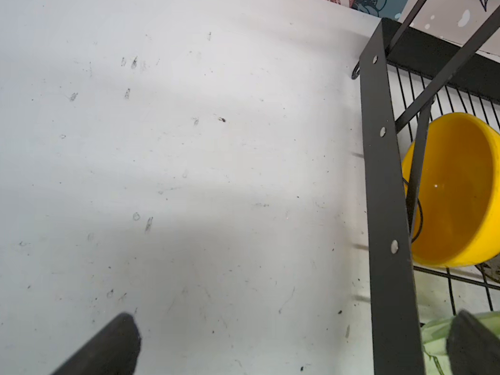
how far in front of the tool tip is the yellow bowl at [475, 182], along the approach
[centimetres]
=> approximately 14.2 cm
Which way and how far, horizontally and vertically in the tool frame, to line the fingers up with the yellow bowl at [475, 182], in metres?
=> right: 0.143 m, down: 0.047 m
